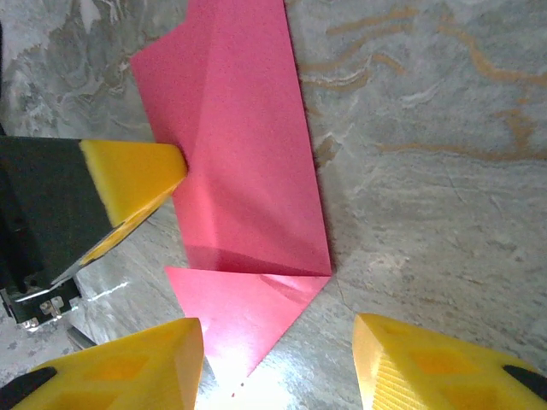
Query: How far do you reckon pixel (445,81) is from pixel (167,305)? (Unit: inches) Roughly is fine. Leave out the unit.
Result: 8
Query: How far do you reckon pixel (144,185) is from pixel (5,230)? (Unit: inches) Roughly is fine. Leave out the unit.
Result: 2
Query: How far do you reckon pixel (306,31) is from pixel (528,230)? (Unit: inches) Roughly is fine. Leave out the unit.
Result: 3
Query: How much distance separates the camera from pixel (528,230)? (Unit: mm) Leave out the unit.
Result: 70
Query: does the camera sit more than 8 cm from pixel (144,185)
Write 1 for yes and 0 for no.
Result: 1
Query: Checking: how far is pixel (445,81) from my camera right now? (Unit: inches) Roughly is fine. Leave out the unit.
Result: 3
